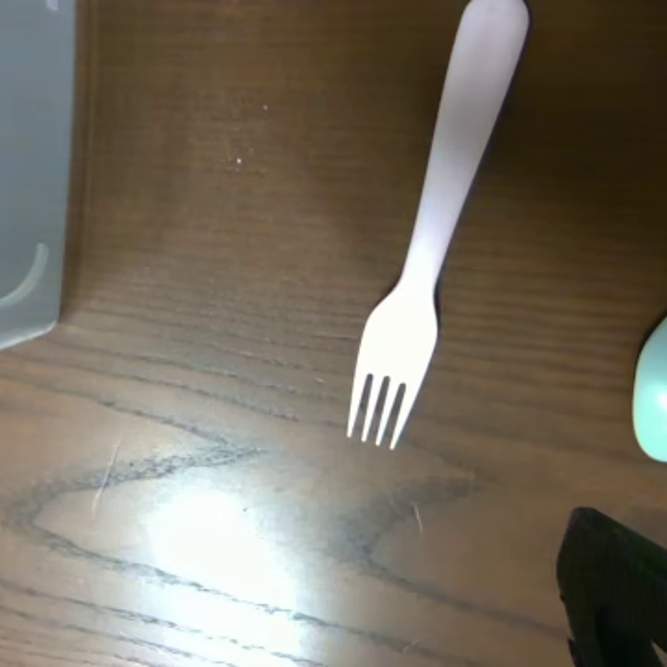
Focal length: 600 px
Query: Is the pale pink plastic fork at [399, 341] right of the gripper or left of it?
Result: right
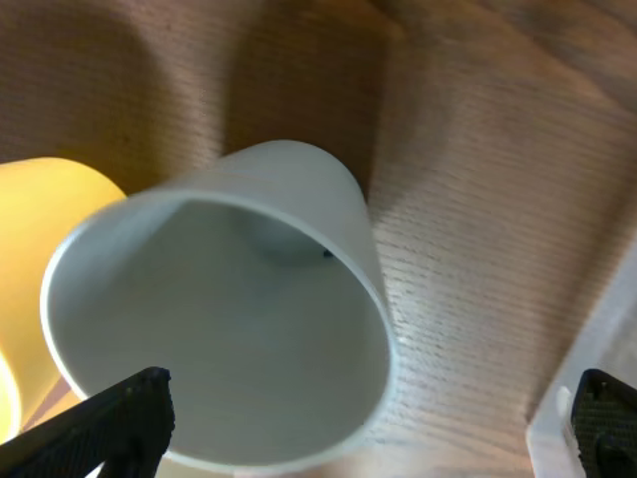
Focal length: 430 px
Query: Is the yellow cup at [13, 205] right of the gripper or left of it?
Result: left
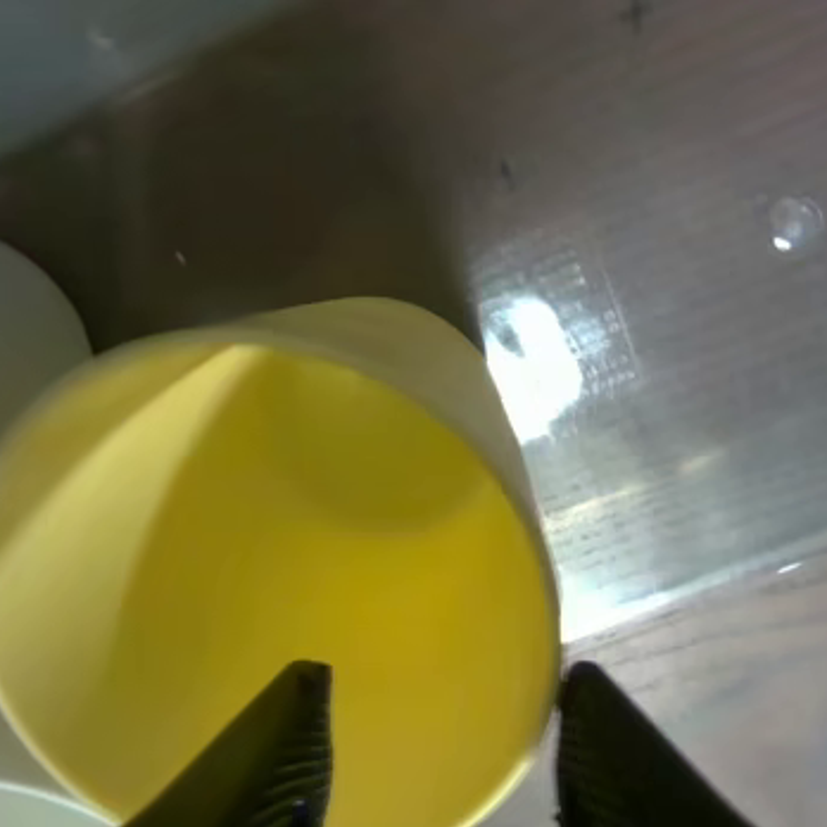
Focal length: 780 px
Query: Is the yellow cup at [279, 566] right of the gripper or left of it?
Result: left
